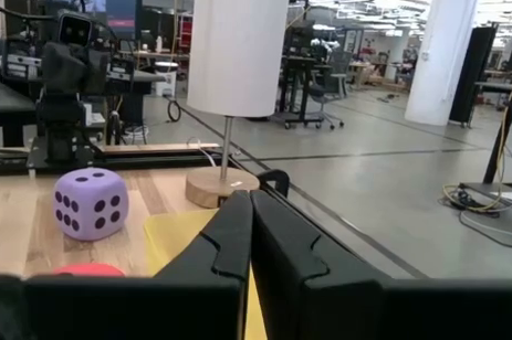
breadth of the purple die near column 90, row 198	10.2 centimeters.
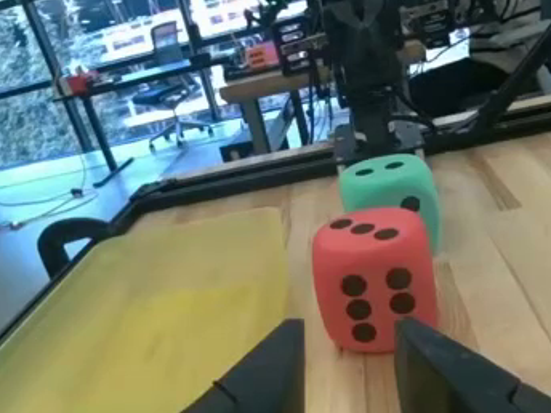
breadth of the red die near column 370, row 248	7.6 centimeters.
